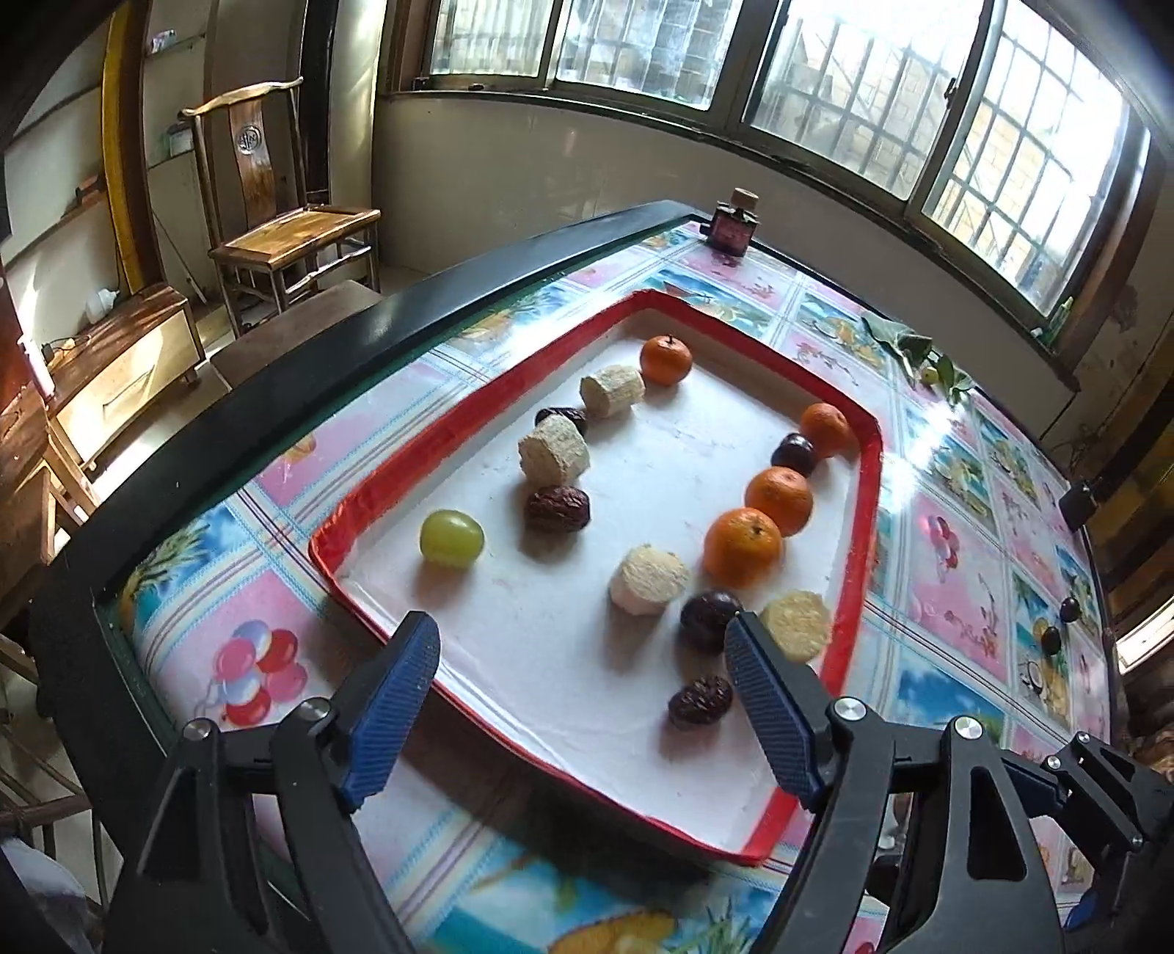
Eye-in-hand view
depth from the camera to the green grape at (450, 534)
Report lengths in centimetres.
roughly 17.3 centimetres
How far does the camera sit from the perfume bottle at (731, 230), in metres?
roughly 0.493 metres
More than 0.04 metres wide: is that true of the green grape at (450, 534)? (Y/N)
N
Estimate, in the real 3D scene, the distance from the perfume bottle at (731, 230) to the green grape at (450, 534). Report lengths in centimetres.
roughly 54.3 centimetres
